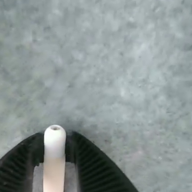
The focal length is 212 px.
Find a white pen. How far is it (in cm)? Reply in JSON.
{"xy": [54, 164], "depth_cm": 11.7}
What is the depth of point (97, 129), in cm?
11.4
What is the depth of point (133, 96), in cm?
10.7
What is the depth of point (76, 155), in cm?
10.6
